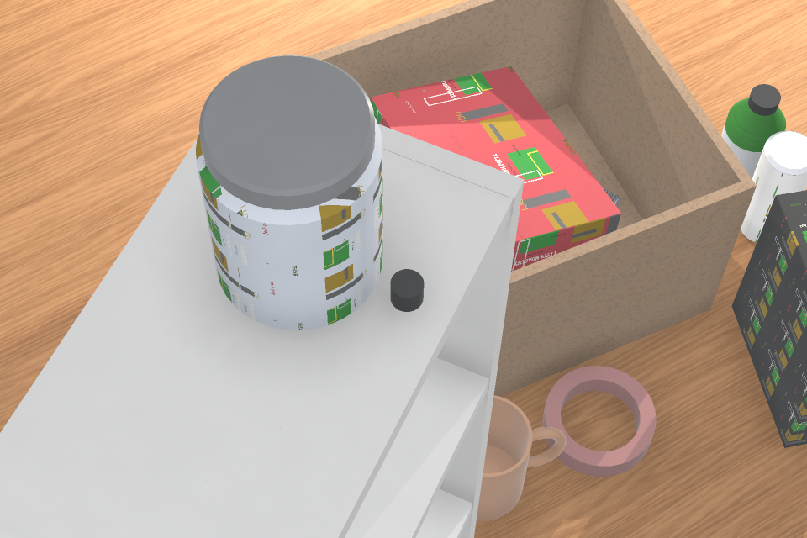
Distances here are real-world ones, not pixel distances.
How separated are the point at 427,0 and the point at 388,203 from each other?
0.967 m

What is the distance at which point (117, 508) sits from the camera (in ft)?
2.321

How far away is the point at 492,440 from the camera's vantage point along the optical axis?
1420 millimetres

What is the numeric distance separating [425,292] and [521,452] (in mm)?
639

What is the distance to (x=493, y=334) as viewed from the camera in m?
0.932

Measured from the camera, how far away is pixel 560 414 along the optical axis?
1424 millimetres

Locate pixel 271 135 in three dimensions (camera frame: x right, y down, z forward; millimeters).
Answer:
(-59, -60, 671)

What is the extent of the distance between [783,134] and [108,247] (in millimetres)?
690

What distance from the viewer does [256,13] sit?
5.620ft

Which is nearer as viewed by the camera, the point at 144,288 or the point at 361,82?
the point at 144,288

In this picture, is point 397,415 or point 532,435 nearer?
point 397,415

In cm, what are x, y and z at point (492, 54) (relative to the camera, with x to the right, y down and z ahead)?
(9.0, -21.7, 150.8)

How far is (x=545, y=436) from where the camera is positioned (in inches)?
52.90

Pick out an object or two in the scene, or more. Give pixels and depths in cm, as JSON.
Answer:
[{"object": "jar", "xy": [292, 191], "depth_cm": 65.6}, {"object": "can", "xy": [776, 177], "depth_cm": 145.6}]

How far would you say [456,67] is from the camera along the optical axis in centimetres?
150.0

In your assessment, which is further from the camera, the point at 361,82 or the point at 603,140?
the point at 603,140

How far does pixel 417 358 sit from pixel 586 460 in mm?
683

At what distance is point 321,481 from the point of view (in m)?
0.716
